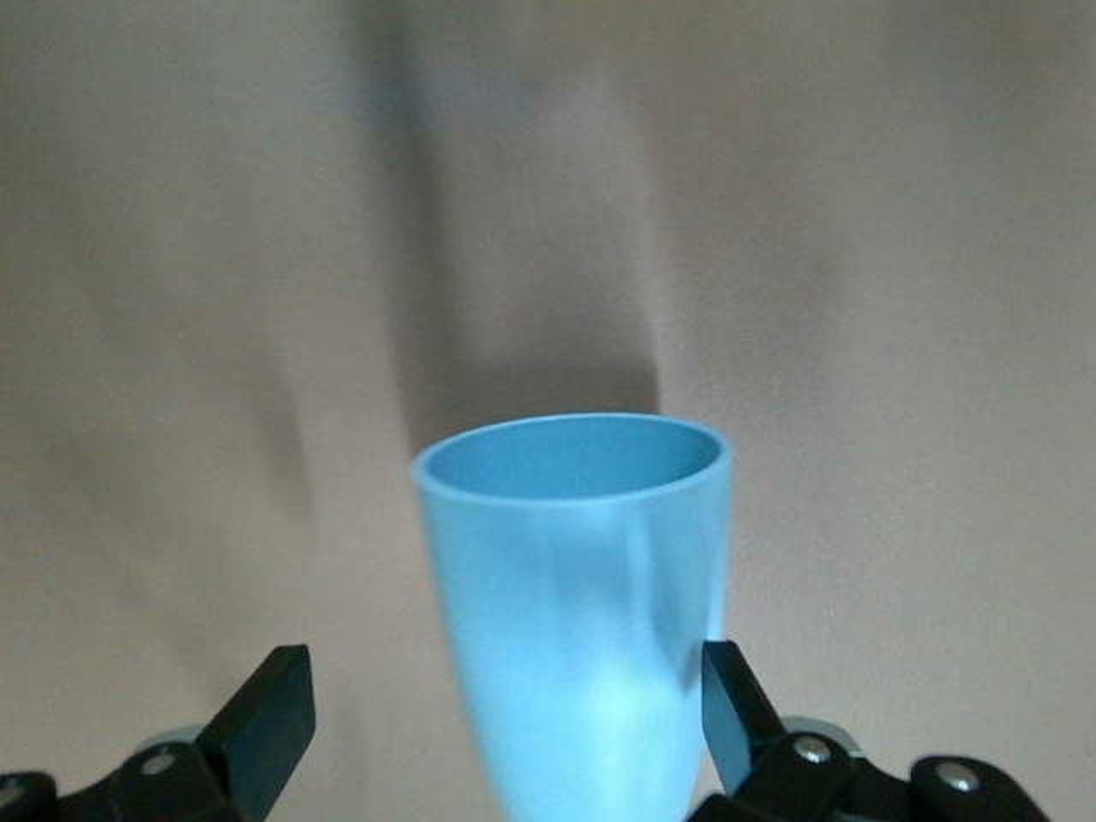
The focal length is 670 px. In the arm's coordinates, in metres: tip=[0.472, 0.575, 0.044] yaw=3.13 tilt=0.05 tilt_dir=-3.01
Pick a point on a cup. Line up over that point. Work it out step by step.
Cup: at (583, 565)
Going straight down, the gripper lands at: (508, 654)
Offset right in the picture: about 0.017 m
Offset up in the picture: about 0.029 m
Picture right, in the arm's axes = (cos(yaw), sin(yaw)) = (cos(3.13), sin(3.13)) = (-1.000, 0.012)
Picture up, in the arm's axes = (-sin(yaw), cos(yaw)) = (-0.012, -1.000)
Move = offset right * picture right + offset up * picture up = 0.017 * (-1.000, 0.012) + 0.029 * (-0.012, -1.000) = (-0.017, -0.029) m
Goal = tip + move = (0.472, 0.575) + (-0.017, -0.029) = (0.455, 0.546) m
Distance to move = sqrt((-0.017)^2 + (-0.029)^2) = 0.034 m
Lined up to begin with (within 0.02 m)? 0.034 >= 0.02, so no
